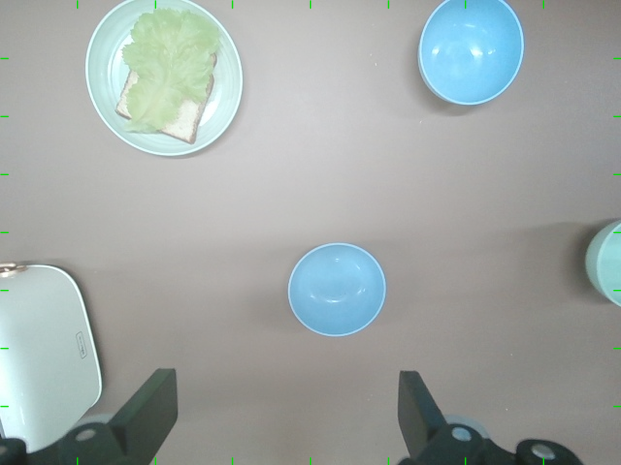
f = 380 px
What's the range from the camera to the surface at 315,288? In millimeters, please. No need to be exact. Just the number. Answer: 555
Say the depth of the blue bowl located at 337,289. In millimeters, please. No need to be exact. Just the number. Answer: 557
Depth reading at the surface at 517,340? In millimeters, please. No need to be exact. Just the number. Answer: 591
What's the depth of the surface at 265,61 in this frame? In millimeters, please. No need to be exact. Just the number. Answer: 503
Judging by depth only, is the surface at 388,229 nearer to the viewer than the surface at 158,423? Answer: nope
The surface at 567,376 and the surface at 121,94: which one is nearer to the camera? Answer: surface at 121,94
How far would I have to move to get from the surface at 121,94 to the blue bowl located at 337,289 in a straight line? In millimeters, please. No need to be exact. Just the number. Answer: 396
